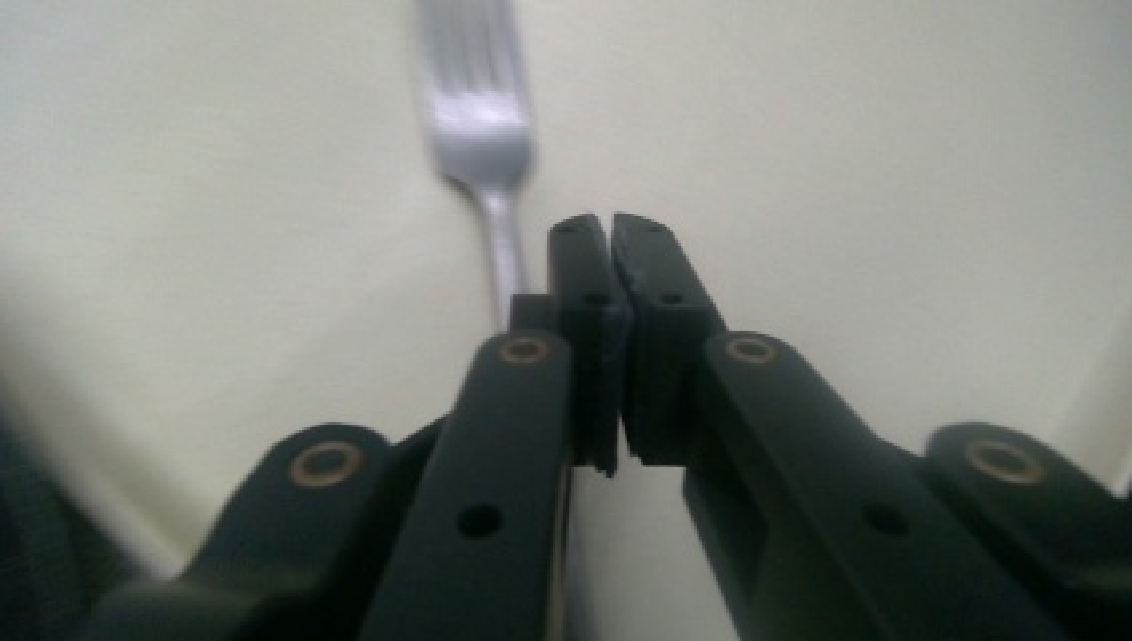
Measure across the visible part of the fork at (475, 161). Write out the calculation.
Actual size ≈ 2.2 cm
Opposite edges: (436, 164), (532, 158)
Size in pixels = √((532 − 436)² + (164 − 158)²) = 96 px
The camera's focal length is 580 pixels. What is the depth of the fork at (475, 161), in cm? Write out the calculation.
Depth = focal length × actual size / size in pixels = 580 × 2.2 / 96 = 13.3 cm
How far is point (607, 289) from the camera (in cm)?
9.1
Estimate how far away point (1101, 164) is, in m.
0.167
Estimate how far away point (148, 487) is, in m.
0.108
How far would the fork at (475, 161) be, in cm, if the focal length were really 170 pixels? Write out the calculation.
Depth = focal length × actual size / size in pixels = 170 × 2.2 / 96 = 3.9 cm
